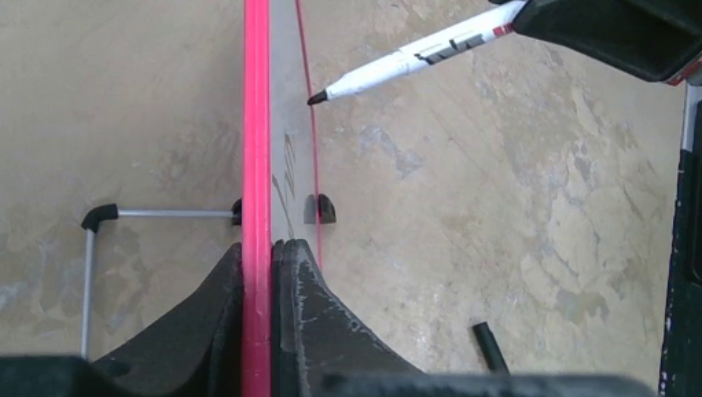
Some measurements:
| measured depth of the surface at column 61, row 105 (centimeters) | 40.5 |
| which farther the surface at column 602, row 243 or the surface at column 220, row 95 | surface at column 602, row 243 |
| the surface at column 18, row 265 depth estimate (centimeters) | 36.4 |
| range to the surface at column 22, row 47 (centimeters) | 40.9 |
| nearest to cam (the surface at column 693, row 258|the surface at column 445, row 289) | surface at column 445, row 289 |
